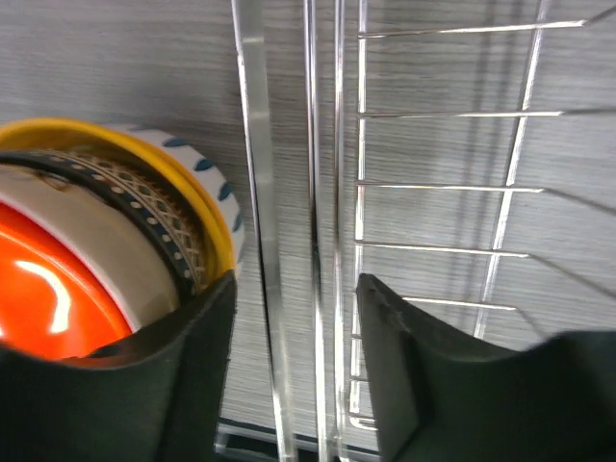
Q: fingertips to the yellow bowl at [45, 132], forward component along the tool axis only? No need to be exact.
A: 34 mm
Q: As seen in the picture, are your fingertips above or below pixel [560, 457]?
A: Above
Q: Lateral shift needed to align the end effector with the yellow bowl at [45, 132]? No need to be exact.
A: Left: 92 mm
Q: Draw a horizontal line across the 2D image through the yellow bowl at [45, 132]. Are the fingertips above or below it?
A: Below
